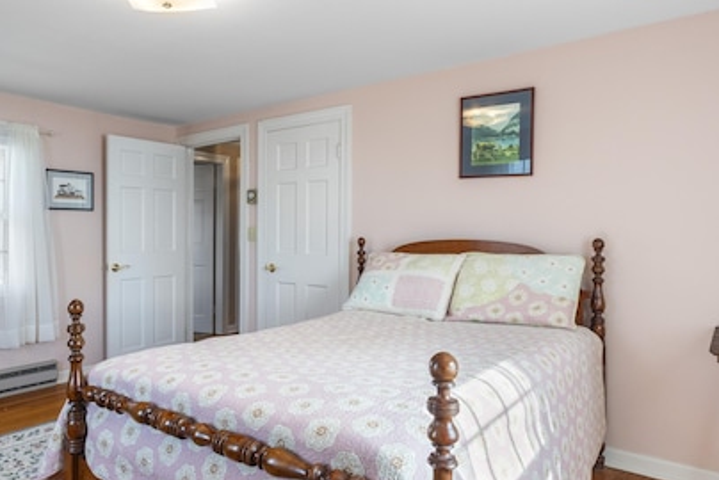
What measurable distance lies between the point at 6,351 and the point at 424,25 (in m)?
3.64

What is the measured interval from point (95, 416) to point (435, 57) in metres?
2.60

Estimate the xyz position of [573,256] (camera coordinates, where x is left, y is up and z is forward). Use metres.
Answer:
(-1.09, -0.09, 2.75)

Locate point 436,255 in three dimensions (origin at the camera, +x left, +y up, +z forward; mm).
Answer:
(-454, -90, 3133)

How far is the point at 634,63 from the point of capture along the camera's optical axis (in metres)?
2.73

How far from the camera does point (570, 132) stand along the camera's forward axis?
291 centimetres

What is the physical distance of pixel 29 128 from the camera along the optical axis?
11.7ft

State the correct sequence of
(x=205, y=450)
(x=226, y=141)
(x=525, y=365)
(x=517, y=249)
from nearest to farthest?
(x=205, y=450)
(x=525, y=365)
(x=517, y=249)
(x=226, y=141)

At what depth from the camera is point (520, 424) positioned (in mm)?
1565

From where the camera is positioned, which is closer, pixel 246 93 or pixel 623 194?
pixel 623 194

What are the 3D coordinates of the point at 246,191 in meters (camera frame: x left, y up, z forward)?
(0.97, 0.42, 4.24)

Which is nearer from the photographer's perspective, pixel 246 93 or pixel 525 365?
pixel 525 365

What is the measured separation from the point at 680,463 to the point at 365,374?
6.32 feet

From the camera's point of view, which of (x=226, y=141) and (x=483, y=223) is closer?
(x=483, y=223)

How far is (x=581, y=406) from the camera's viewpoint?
7.25ft

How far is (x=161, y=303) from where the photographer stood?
14.8 feet

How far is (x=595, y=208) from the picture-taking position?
9.34ft

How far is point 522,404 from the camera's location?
162cm

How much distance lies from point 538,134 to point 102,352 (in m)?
3.76

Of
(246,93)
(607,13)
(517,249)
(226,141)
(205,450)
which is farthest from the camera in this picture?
(226,141)

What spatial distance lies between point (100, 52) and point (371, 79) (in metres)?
1.71

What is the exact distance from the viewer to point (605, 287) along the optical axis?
9.27 ft

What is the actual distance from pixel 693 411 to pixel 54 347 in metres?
4.21
